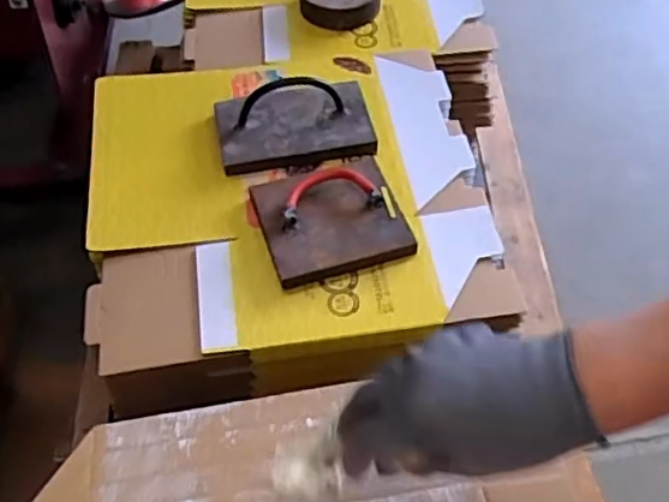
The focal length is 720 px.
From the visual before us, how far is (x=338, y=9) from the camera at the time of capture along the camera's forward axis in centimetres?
140.1

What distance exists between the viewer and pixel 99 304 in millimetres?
994

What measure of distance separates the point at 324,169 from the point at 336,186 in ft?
0.102

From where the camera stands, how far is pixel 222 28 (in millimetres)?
1463

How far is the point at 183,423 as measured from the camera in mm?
516

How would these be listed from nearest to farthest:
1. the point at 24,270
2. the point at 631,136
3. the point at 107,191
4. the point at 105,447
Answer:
the point at 105,447 < the point at 107,191 < the point at 24,270 < the point at 631,136

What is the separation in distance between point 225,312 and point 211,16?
74.8 centimetres

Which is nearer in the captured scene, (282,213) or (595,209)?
(282,213)

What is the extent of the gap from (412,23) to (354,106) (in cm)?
35.9

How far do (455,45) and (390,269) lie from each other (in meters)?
0.601

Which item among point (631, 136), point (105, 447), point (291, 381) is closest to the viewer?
point (105, 447)

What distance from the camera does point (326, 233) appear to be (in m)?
1.025

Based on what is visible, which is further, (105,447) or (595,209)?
(595,209)

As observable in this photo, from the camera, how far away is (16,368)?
4.462 feet

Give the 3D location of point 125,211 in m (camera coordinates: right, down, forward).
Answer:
(-0.310, -0.058, 1.074)

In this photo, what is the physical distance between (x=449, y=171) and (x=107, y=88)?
23.87 inches

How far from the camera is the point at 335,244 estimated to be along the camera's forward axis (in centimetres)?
100.9

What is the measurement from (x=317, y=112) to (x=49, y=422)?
0.768 m

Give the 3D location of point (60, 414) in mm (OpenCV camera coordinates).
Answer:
(-523, 314, 1377)

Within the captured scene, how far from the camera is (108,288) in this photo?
100.9cm

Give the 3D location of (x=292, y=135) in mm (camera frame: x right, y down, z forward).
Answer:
(-66, -183, 1141)

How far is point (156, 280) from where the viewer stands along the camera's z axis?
101.6 centimetres

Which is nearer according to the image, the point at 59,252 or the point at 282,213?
the point at 282,213
